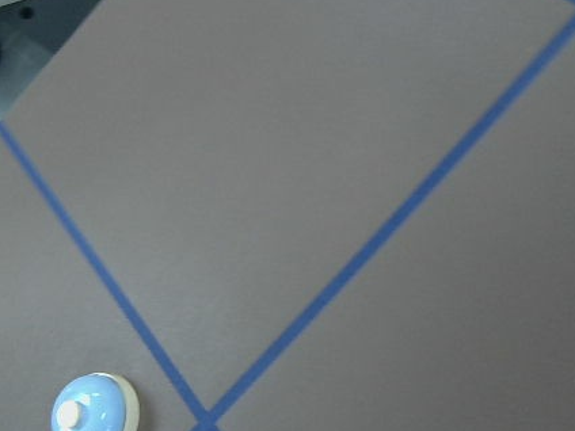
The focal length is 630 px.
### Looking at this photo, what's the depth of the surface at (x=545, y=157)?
It's 423 mm away.

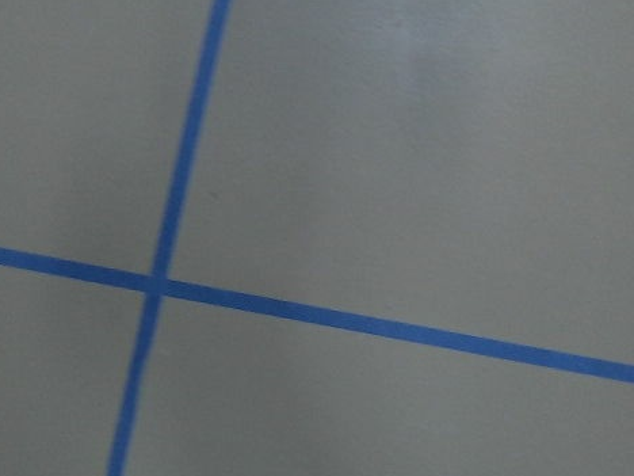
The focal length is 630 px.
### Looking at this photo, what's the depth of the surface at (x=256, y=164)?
It's 357 mm away.

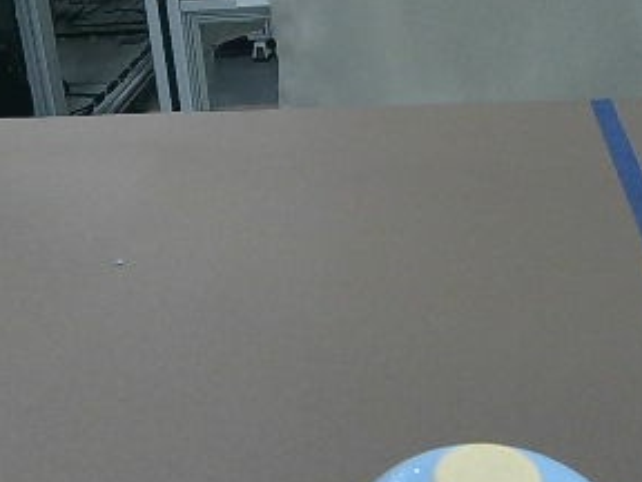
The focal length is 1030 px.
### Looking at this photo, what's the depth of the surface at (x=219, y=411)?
It's 313 mm away.

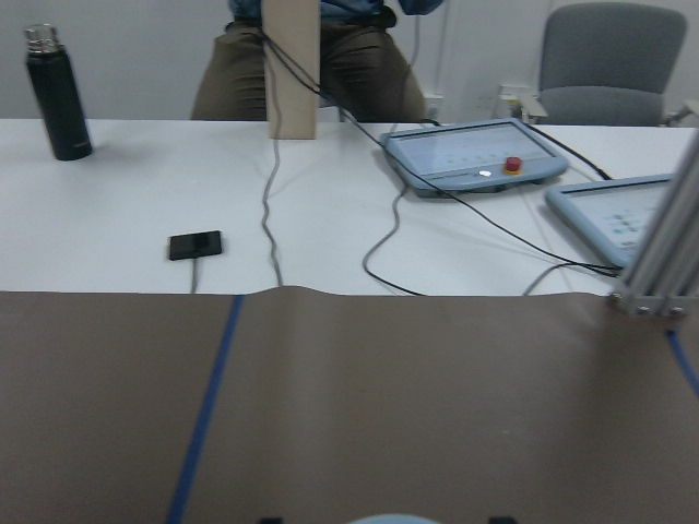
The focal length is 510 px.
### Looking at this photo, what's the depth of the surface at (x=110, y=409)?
It's 348 mm away.

